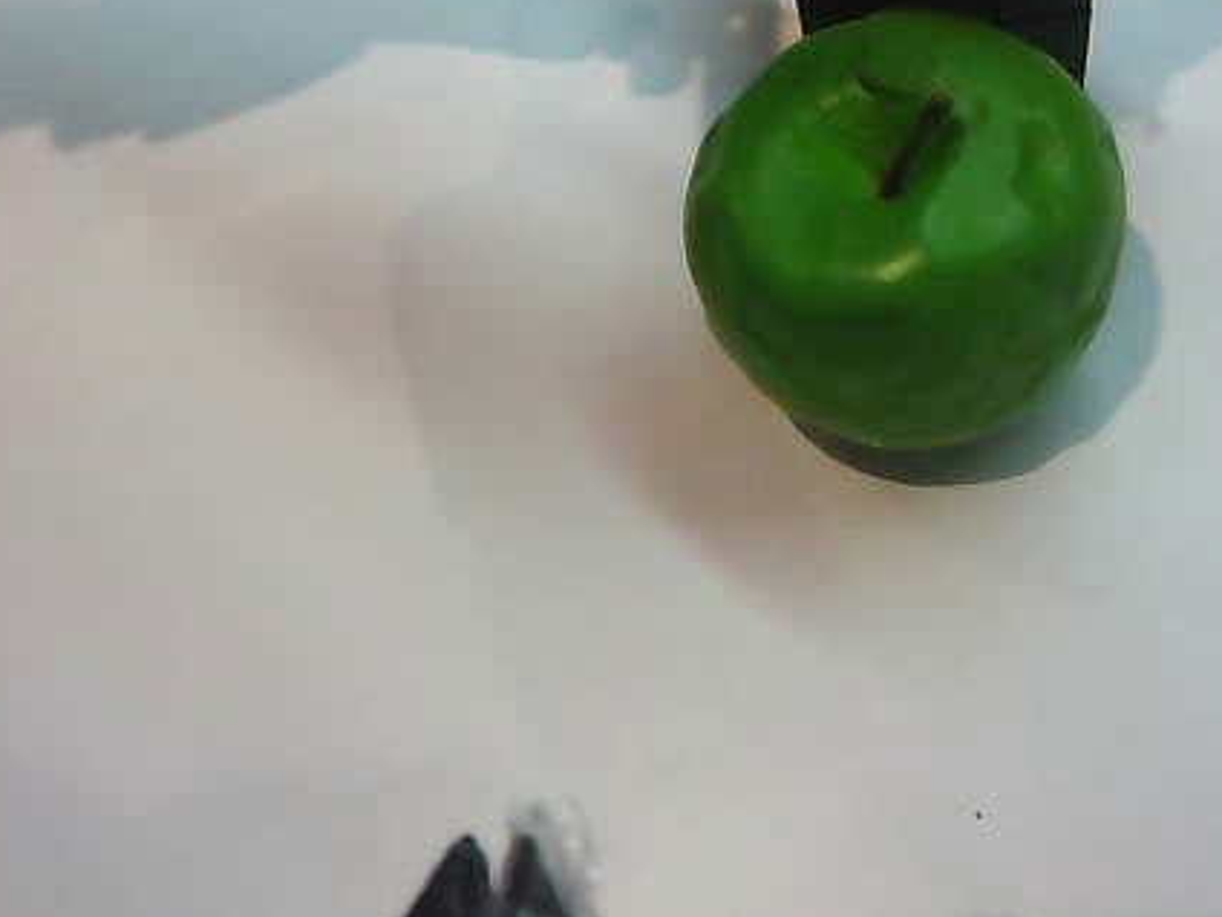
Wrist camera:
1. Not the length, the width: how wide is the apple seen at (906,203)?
7.6 centimeters.
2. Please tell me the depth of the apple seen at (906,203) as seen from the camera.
22.1 centimeters.
